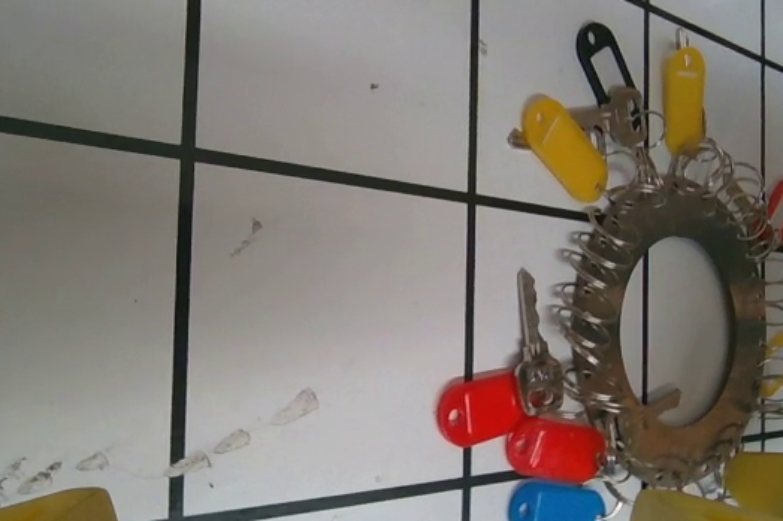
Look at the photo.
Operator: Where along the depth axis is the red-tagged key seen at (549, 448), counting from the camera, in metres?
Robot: 0.219 m
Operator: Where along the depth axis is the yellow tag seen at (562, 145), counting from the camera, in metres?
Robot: 0.228 m
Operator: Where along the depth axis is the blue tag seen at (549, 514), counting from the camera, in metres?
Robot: 0.221 m
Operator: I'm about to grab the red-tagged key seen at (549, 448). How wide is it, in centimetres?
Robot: 2.2 cm
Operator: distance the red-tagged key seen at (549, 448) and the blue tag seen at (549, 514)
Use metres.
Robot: 0.025 m
